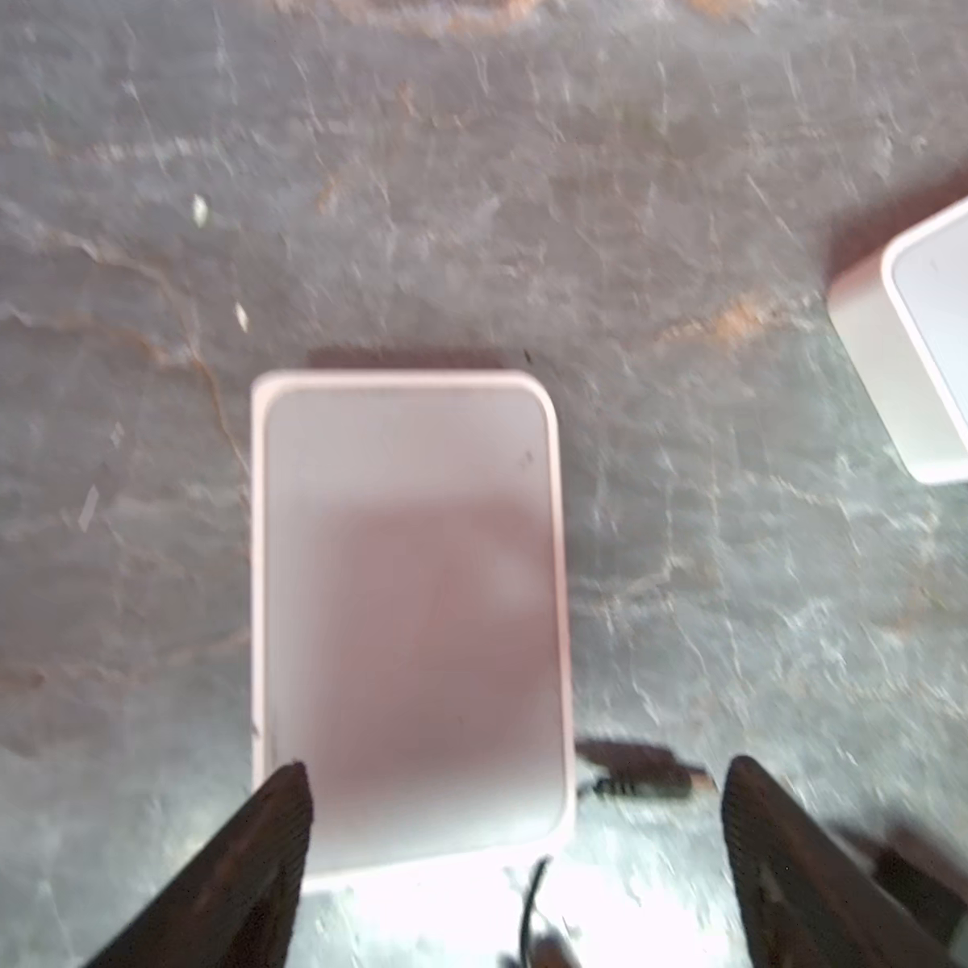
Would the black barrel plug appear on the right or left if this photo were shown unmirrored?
right
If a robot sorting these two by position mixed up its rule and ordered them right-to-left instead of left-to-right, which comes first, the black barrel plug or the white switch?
the black barrel plug
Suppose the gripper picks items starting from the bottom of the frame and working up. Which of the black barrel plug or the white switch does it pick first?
the black barrel plug
